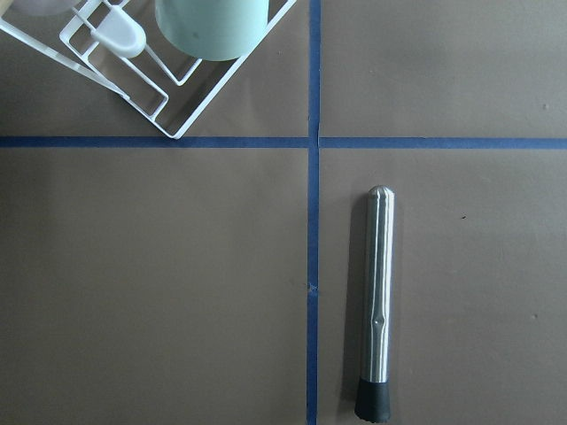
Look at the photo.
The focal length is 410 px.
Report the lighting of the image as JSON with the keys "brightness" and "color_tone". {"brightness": "dim", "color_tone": "muted"}
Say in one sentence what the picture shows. A metal rod-shaped tool with a black end lies on a brownish-grey surface divided by blue lines, with part of a white wire rack holding a pale green cup-like item and other things at the upper left.
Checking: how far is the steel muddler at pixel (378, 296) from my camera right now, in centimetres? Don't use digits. Thirty-seven centimetres
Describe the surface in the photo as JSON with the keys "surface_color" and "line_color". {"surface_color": "brownish grey", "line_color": "blue"}
